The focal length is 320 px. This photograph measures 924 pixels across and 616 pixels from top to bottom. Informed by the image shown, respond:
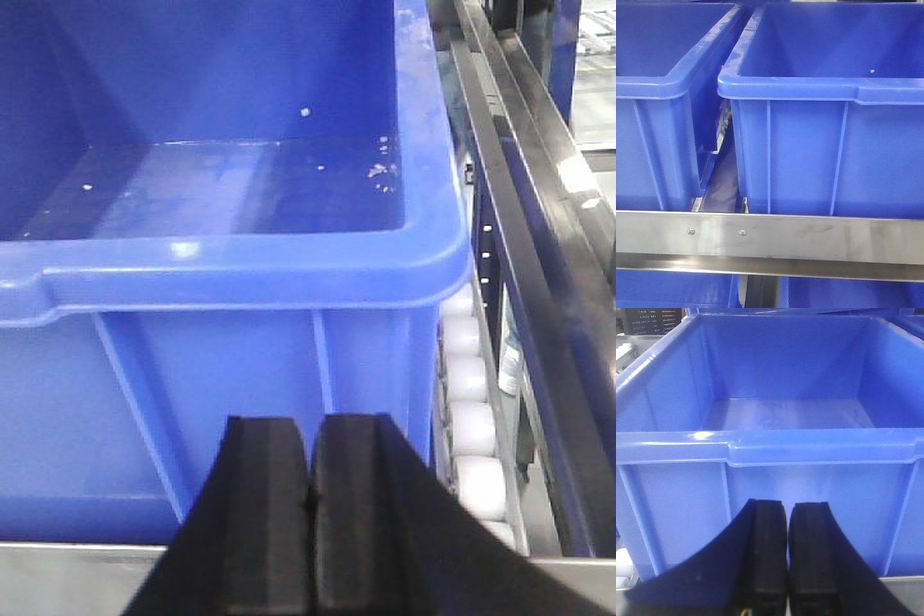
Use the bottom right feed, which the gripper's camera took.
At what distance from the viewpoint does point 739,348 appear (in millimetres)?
614

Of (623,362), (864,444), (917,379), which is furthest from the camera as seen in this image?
(623,362)

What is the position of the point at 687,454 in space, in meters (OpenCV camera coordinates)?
(-0.054, -0.005, 0.211)

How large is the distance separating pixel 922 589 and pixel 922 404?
21.8 centimetres

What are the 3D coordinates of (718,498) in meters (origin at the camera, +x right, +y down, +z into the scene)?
(-0.040, 0.028, 0.245)

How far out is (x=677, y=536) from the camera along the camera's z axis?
0.891ft

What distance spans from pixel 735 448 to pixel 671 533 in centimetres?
10.8

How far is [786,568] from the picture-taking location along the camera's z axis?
82mm

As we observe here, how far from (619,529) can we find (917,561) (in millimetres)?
268

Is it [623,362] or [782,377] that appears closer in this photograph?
[782,377]

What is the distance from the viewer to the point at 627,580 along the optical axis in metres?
0.34

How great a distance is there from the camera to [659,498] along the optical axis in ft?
0.81

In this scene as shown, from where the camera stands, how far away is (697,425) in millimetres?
532

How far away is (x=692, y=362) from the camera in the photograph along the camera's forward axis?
19.84 inches

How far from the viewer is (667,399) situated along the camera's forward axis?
0.39 meters

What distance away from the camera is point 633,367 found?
12.61 inches

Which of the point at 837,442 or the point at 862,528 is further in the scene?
the point at 862,528

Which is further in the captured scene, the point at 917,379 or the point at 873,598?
the point at 917,379

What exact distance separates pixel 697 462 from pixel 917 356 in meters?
0.34

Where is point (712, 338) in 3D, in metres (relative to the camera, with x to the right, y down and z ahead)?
(-0.110, -0.237, 0.603)

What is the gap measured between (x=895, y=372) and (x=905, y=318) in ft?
0.59

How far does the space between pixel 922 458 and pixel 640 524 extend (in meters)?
0.22

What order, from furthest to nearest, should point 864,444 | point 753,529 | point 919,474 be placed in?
1. point 919,474
2. point 864,444
3. point 753,529
